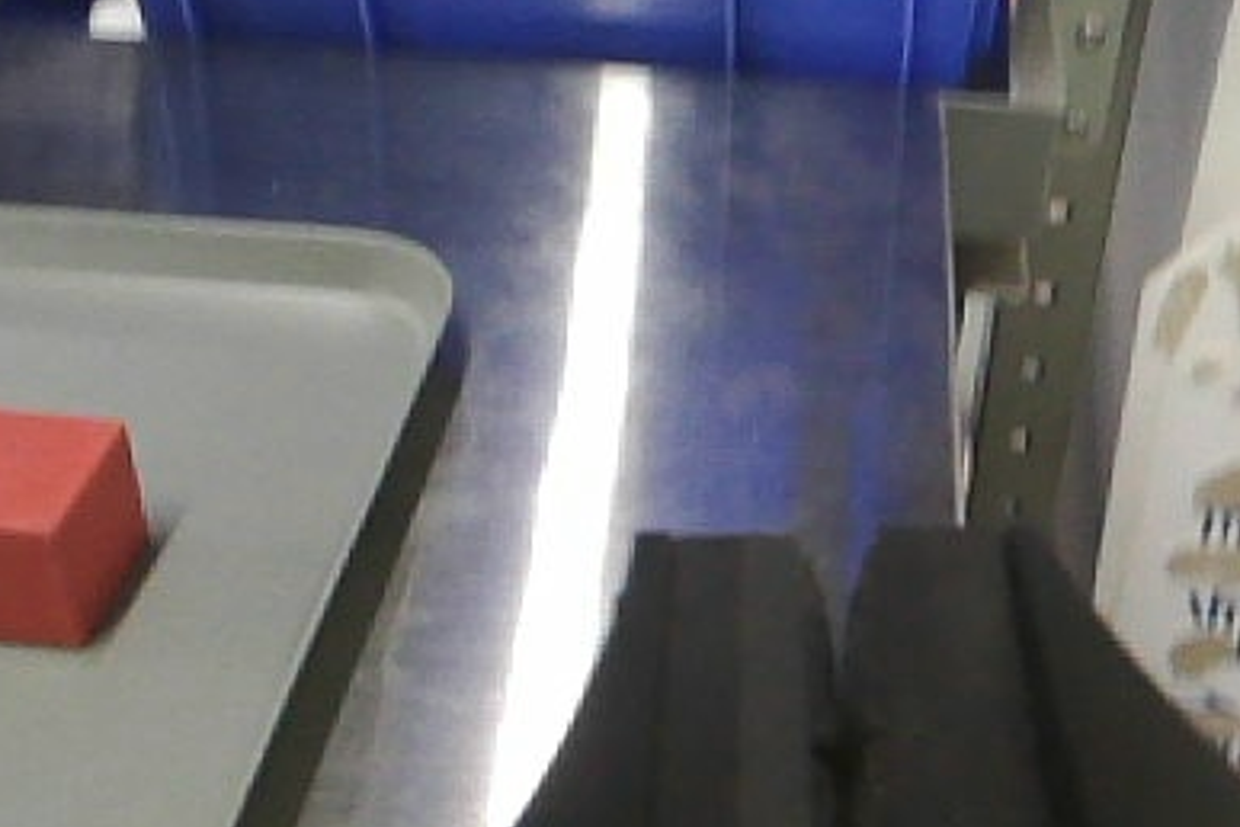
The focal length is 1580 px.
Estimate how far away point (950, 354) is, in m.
0.445
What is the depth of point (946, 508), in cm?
39.5
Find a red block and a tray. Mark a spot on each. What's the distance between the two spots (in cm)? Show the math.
Red block: at (14, 527), depth ≈ 31.7 cm
Tray: at (20, 806), depth ≈ 30.7 cm
Difference across the image ≈ 5.2 cm
Depth difference = 31.7 − 30.7 = 1.0 cm
Straight-line distance = √(difference across the image² + depth difference²) = √(5.2² + 1.0²) = 5.3 cm
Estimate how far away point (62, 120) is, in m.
0.520
